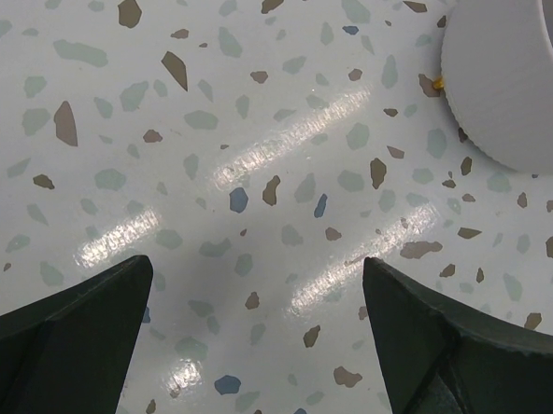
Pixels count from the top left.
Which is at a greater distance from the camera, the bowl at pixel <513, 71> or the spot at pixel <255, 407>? spot at pixel <255, 407>
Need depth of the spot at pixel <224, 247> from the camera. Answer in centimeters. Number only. 22.6
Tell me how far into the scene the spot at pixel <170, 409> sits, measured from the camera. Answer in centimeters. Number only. 21.6
